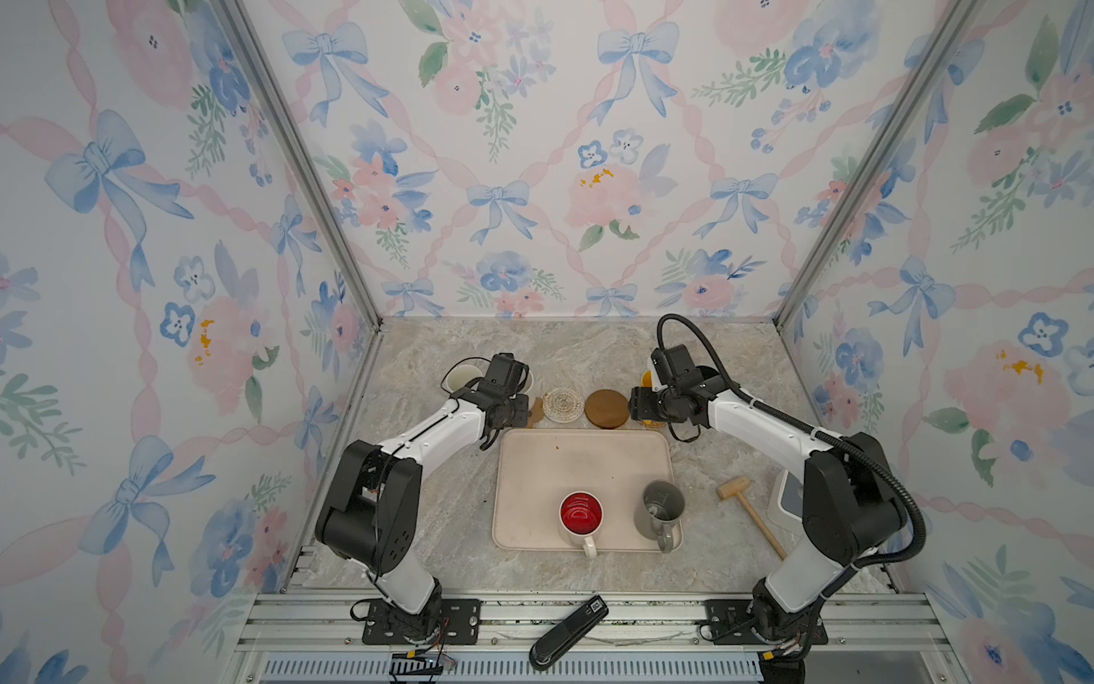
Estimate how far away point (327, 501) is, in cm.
47.7
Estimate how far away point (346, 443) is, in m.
1.004
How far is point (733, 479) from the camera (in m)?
0.922
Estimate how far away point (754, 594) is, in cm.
70.3
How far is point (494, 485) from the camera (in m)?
0.906
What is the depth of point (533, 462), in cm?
96.2
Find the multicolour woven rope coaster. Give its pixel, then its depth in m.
(562, 406), 1.037 m
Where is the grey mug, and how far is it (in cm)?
(659, 504), 87.4 cm
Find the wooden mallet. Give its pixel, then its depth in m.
(736, 486), 0.901 m
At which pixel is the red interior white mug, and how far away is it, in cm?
(581, 512), 86.3 cm
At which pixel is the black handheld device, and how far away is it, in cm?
(591, 611), 73.3 cm
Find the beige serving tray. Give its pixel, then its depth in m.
(616, 465), 0.959 m
